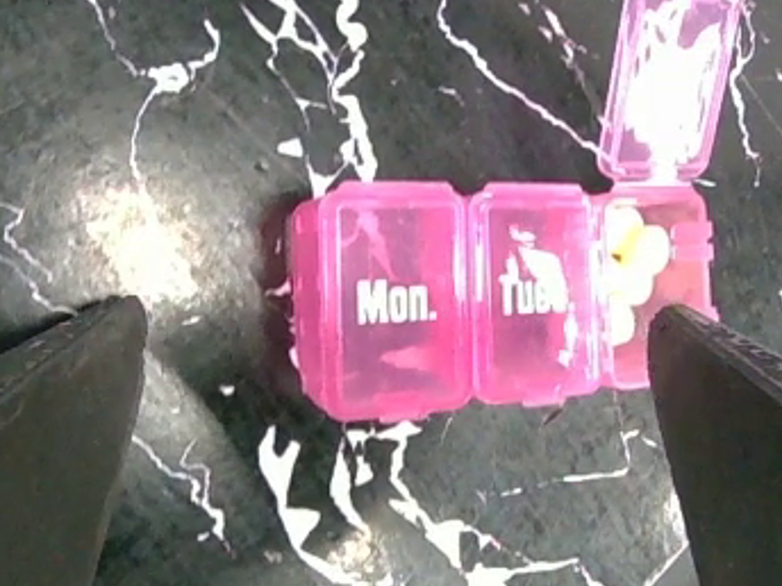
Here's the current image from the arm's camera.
Say how far the tool tip is from the magenta pill box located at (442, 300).
(a) 2.3 cm (b) 1.0 cm
-> b
